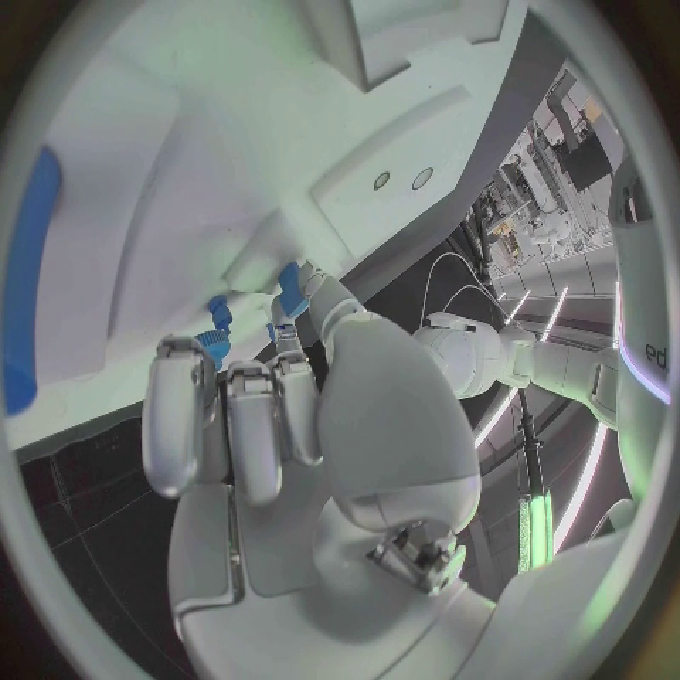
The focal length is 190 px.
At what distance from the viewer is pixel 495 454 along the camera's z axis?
87.07 inches

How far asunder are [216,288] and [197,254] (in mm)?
34

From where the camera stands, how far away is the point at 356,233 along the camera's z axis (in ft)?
0.500

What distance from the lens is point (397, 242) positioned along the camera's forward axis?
0.272 metres

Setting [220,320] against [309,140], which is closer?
[309,140]

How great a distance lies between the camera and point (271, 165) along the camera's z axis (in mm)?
66

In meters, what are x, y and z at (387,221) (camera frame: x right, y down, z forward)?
(0.052, -0.093, 0.169)

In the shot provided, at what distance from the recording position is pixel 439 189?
0.548ft

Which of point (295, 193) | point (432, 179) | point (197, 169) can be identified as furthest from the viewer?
point (432, 179)

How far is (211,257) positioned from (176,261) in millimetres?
20

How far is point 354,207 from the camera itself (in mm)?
117

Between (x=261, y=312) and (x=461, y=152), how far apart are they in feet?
0.762

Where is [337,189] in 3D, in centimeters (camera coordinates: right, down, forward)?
(0.2, -6.7, 9.3)

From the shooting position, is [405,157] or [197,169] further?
[405,157]

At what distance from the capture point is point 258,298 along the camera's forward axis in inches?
6.31

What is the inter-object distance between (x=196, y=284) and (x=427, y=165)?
0.563ft

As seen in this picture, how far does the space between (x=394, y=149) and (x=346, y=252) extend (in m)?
0.109

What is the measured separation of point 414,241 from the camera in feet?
1.065

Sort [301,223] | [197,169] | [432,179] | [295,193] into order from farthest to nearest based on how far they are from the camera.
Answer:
[432,179] > [301,223] > [295,193] > [197,169]

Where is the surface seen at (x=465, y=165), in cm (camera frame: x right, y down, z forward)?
(14.3, -15.3, 14.5)

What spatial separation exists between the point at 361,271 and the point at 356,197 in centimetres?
18.2

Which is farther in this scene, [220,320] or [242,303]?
[242,303]

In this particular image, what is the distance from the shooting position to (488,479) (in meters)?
1.976
